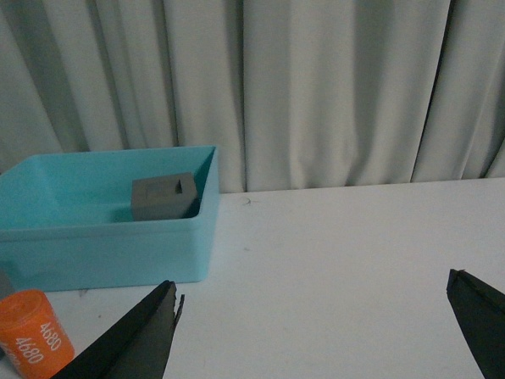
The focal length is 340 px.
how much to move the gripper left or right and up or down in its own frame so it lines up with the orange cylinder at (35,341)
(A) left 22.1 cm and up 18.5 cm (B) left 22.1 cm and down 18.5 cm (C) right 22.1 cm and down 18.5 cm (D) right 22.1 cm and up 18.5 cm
B
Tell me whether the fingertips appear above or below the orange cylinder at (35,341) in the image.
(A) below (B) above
B
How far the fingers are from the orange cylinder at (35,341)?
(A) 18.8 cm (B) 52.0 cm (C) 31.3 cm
C
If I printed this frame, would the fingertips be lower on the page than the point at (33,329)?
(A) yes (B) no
B
